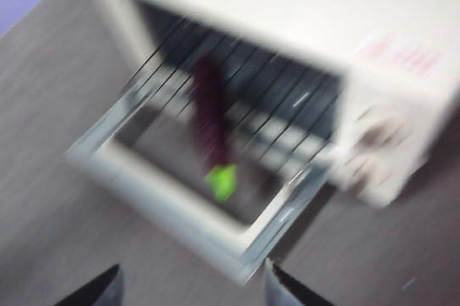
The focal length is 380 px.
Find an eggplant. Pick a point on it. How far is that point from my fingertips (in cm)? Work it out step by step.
Where the fingertips would meet: pixel (196, 273), depth ≈ 13.4 cm
Eggplant: pixel (208, 96), depth ≈ 40.0 cm
Forward = object depth - fingertip depth = 40.0 - 13.4 = 26.6 cm
Right of the fingertips ≈ 1.2 cm
Down from the fingertips ≈ -13.6 cm
Straight-line distance = sqrt(forward^2 + right^2 + down^2) = sqrt(26.6^2 + 1.2^2 + (-13.6)^2) = 29.9 cm
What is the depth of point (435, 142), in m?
0.437
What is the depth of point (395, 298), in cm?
38.2
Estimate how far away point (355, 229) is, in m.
0.417
